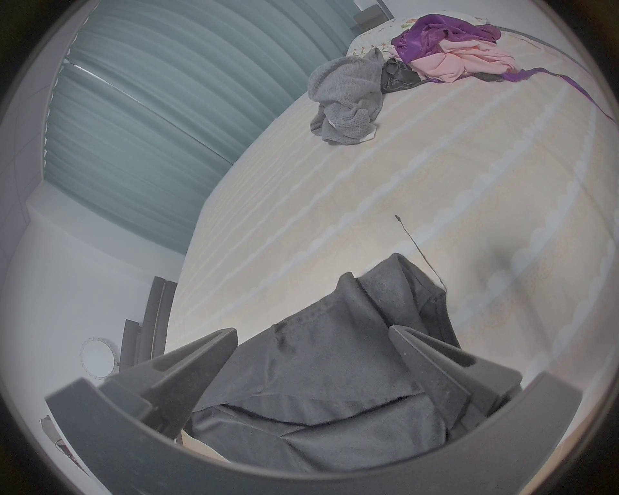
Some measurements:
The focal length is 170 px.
| the spot at pixel (245, 289) depth estimate | 11.6 inches |
| the spot at pixel (163, 269) to the spot at pixel (393, 111) depth separation | 62.9 inches |
| the spot at pixel (392, 375) z-depth | 3.9 inches |
